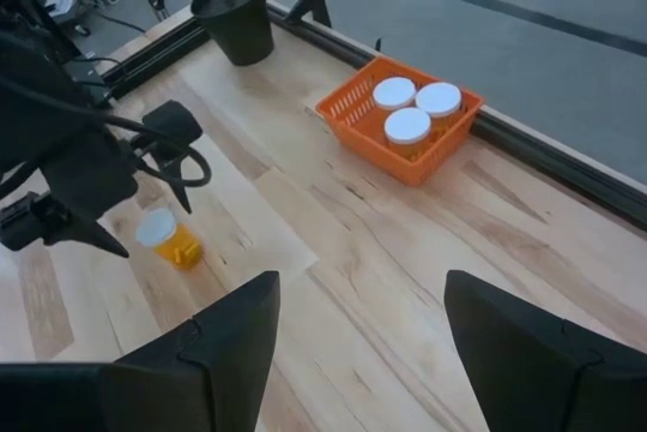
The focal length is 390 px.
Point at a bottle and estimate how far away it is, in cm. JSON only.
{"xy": [409, 121], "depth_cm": 38.6}
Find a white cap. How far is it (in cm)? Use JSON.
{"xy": [437, 97], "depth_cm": 39.4}
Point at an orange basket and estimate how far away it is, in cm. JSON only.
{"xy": [346, 108], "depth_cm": 47.3}
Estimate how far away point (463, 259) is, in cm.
36.6
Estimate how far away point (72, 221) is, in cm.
33.1
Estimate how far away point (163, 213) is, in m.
0.41
